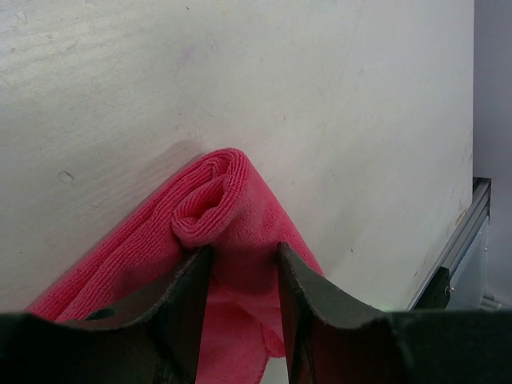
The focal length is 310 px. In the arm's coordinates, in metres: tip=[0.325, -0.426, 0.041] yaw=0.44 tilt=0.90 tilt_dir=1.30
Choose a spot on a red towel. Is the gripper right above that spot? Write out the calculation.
Red towel: at (219, 203)
Where the gripper would land: (244, 246)
Offset right in the image ≈ -0.011 m
Offset up in the image ≈ 0.022 m
Image right, in the arm's axes = (cos(yaw), sin(yaw)) = (cos(0.44), sin(0.44)) = (0.905, 0.426)
Image up, in the arm's axes = (-sin(yaw), cos(yaw)) = (-0.426, 0.905)
Move = offset right · image right + offset up · image up = -0.011 · (0.905, 0.426) + 0.022 · (-0.426, 0.905) = (-0.019, 0.015) m
Target = tip + move = (0.325, -0.426) + (-0.019, 0.015) = (0.306, -0.411) m
Length of the move = √((-0.019)² + 0.015²) = 0.024 m
Lined up (within 0.02 m)? 0.024 ≥ 0.02, so no
